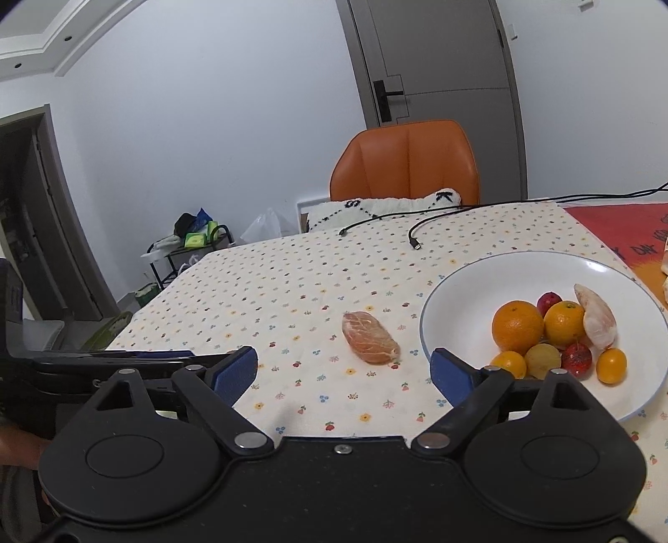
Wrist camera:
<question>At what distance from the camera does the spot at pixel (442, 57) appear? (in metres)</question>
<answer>1.291 metres</answer>
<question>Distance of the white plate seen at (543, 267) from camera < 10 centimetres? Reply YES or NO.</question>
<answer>NO</answer>
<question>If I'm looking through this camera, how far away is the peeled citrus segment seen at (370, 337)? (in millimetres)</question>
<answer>254 millimetres</answer>
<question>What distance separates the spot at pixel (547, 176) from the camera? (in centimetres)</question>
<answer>124.2 centimetres</answer>
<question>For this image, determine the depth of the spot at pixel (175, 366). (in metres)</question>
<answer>0.144 metres</answer>
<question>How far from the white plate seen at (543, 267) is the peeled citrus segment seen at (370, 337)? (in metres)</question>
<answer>0.180 metres</answer>
